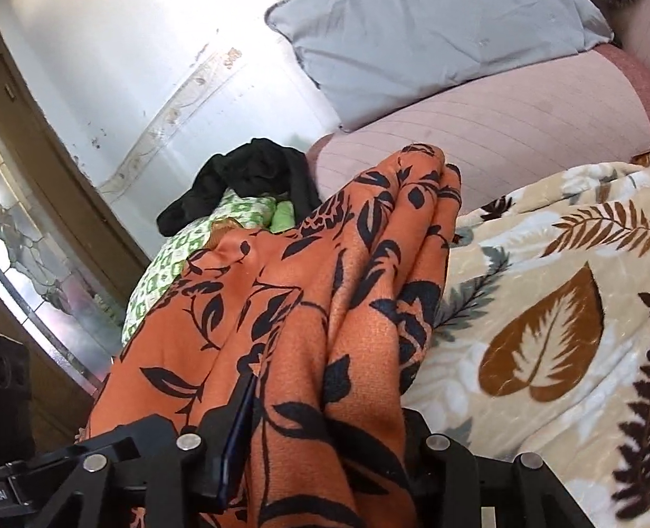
| distance camera to the surface at [498, 495] | 0.057 m |
| estimated 3D distance, the surface at [519, 134] to the surface at [402, 144] | 0.198 m |
| range the surface at [500, 450] to the surface at [554, 408] | 0.058 m |
| estimated depth of the surface at [402, 144] | 0.509 m |
